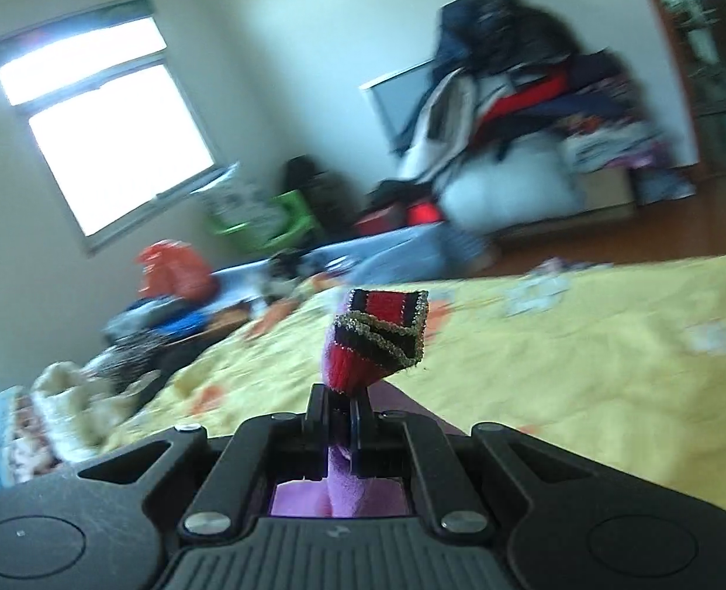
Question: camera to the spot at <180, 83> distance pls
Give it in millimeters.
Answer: roughly 2544 mm

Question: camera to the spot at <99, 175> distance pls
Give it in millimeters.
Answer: roughly 2162 mm

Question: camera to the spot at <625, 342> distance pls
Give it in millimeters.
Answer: roughly 430 mm

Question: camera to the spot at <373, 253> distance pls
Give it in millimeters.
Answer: roughly 1087 mm

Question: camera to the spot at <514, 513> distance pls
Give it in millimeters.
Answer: roughly 63 mm

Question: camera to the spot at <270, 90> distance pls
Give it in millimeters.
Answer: roughly 2936 mm

